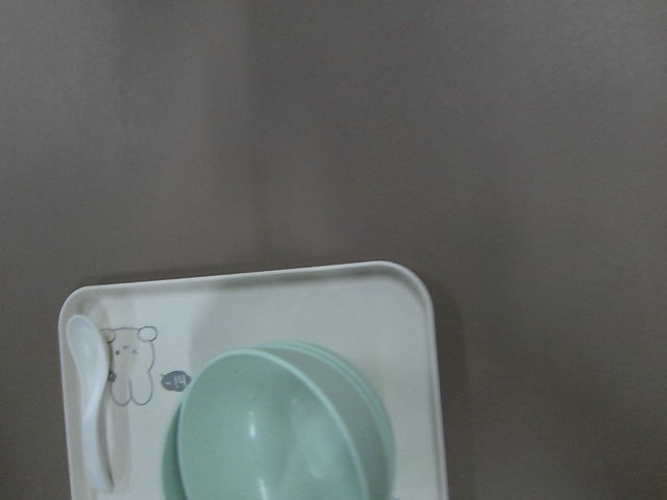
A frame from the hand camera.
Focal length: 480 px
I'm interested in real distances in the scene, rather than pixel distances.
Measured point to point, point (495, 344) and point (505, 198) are 9 cm apart.
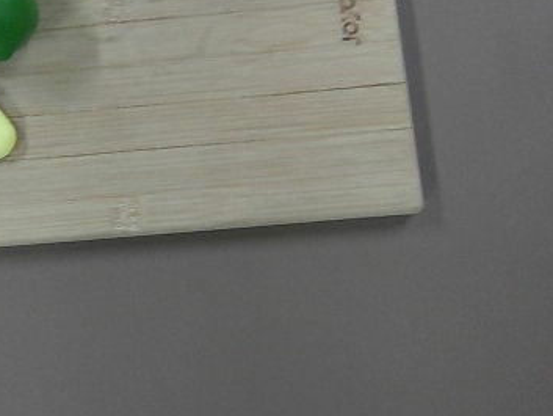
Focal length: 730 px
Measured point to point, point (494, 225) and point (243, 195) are 13 cm apart.
